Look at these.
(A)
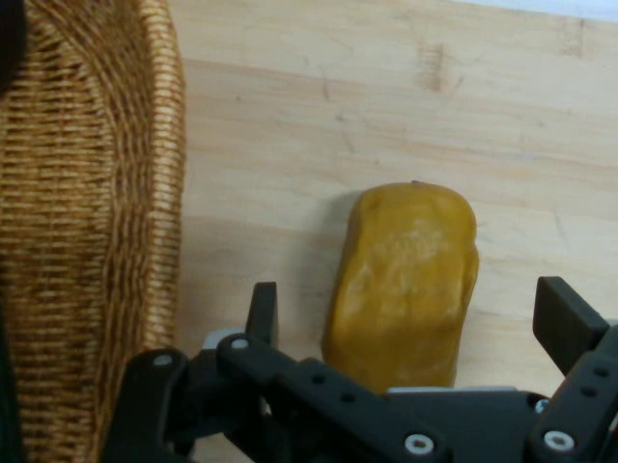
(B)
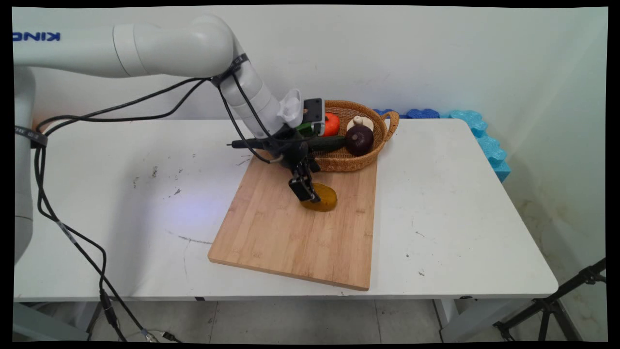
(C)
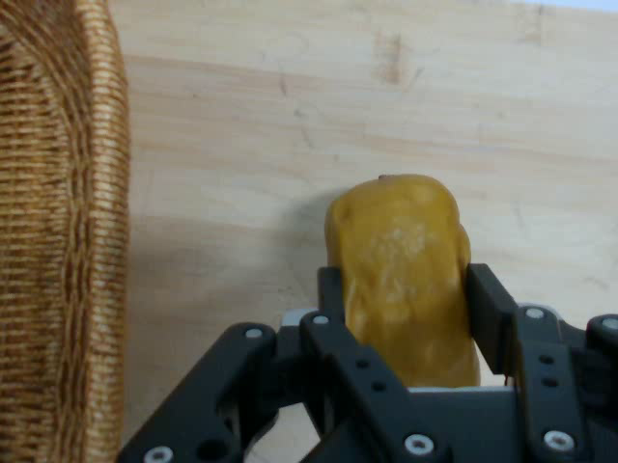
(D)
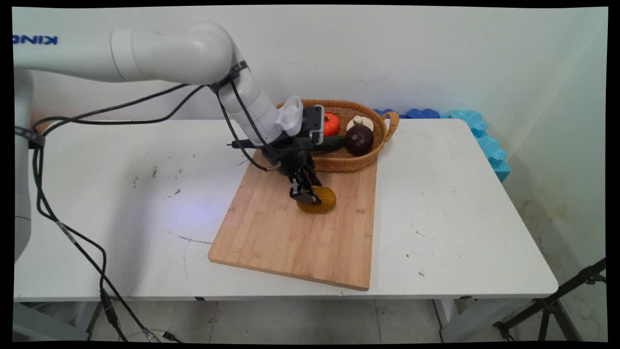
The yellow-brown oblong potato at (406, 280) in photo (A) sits 8.3 inches from the camera.
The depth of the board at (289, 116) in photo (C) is 10.6 inches.
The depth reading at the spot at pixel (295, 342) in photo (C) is 5.9 inches.
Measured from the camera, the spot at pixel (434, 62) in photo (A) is 10.8 inches away.
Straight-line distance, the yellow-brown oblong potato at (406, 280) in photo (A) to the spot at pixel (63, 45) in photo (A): 7.4 inches.
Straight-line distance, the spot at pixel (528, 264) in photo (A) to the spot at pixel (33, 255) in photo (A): 8.5 inches.
